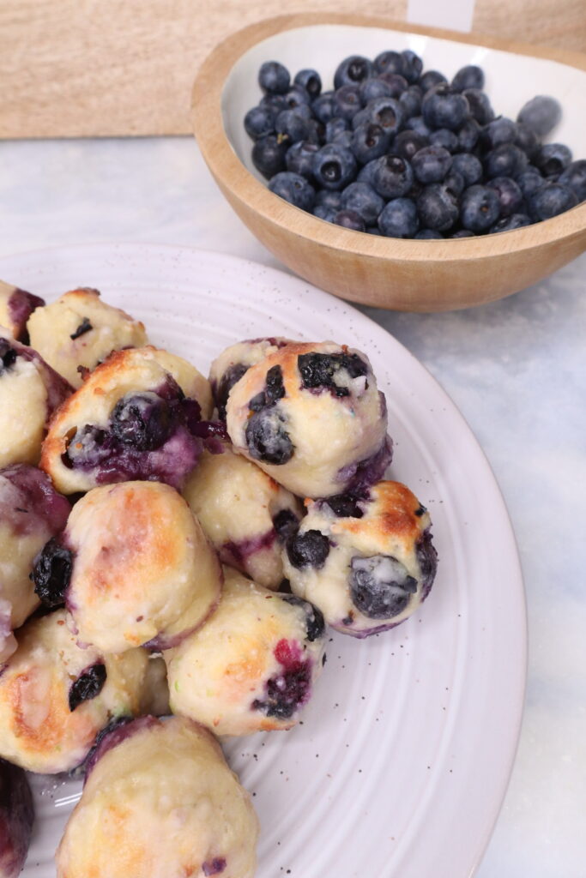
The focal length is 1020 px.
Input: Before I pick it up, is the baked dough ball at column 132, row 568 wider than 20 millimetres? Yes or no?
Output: yes
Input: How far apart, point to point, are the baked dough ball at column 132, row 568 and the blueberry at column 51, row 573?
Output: 19 millimetres
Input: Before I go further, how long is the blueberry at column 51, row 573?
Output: 15 millimetres
